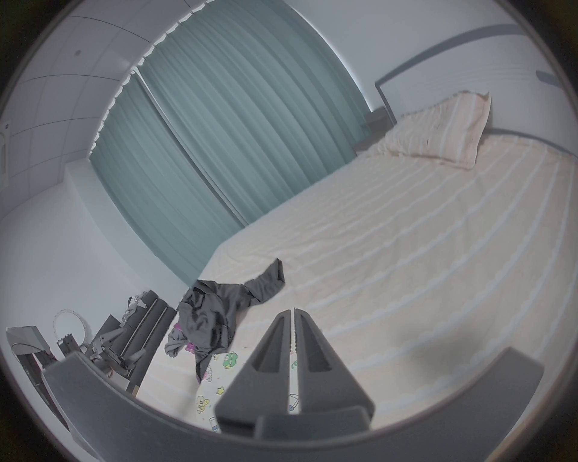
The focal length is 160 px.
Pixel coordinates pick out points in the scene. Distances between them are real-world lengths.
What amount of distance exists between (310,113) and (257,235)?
121.4cm

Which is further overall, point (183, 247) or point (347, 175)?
point (183, 247)

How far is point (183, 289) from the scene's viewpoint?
215.6cm

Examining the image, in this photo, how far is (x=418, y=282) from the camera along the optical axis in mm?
229

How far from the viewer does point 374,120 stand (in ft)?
3.75

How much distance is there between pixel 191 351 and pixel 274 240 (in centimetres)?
61.3

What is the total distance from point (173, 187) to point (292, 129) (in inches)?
57.55

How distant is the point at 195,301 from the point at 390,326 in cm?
58.2

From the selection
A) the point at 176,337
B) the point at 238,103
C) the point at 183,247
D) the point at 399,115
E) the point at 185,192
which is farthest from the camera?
the point at 183,247

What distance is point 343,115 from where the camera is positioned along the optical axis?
126.5 centimetres

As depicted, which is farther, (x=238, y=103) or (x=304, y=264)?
(x=238, y=103)

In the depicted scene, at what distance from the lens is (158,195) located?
1564 mm

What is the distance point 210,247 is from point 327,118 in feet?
6.57

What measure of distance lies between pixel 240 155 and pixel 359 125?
1251 mm

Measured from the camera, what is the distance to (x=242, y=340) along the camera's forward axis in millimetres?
374

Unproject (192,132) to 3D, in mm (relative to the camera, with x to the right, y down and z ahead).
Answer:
(-972, -1001, 1265)

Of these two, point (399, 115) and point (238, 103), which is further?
point (238, 103)

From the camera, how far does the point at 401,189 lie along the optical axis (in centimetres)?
46.7

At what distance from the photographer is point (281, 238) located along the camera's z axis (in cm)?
75.7

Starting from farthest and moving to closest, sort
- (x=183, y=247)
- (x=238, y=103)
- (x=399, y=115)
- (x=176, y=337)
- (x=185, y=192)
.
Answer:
(x=183, y=247) > (x=185, y=192) > (x=238, y=103) > (x=399, y=115) > (x=176, y=337)

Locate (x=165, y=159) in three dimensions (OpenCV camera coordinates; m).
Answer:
(-1.380, -0.806, 1.372)

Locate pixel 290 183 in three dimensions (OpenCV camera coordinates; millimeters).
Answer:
(26, -483, 1543)

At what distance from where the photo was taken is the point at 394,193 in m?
0.48
